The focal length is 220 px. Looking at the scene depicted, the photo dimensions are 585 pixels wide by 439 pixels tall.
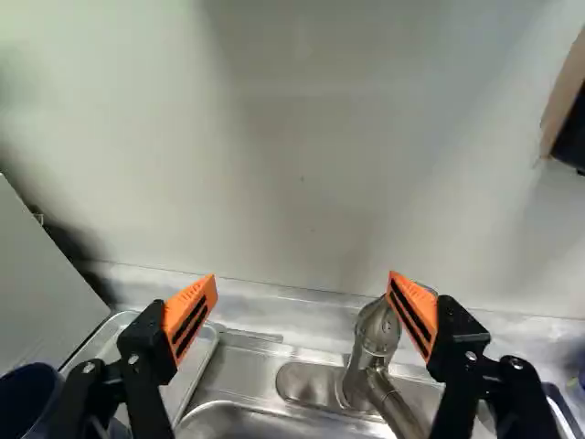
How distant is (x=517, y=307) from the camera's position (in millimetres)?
329

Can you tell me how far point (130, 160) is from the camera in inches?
11.79

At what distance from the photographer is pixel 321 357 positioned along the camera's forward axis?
0.385m

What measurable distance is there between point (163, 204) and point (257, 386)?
32.3 cm

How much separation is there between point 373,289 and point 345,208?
0.162 m

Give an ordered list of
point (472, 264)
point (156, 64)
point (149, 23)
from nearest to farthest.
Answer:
point (149, 23)
point (156, 64)
point (472, 264)

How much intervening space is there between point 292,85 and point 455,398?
0.837ft

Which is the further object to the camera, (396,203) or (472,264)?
(472,264)

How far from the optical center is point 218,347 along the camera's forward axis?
0.401m

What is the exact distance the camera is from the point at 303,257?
1.134 ft

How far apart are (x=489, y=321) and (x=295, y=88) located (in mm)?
423

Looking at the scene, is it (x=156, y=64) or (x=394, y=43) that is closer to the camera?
(x=394, y=43)

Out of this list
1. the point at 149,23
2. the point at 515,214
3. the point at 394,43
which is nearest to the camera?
the point at 394,43

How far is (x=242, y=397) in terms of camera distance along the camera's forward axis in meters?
0.340

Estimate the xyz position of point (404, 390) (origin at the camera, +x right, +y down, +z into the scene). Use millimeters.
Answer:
(161, 252, 337)

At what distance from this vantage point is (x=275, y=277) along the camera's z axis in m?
0.386

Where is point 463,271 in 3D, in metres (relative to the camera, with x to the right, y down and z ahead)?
(0.230, 0.061, 0.307)

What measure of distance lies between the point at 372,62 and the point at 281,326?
0.413 metres

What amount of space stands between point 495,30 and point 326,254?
0.284 meters

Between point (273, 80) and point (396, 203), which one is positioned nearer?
point (273, 80)

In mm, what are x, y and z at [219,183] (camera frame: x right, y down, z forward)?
(-109, -60, 295)

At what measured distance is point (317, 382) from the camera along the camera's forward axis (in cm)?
34.6

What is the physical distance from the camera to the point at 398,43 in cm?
18.3
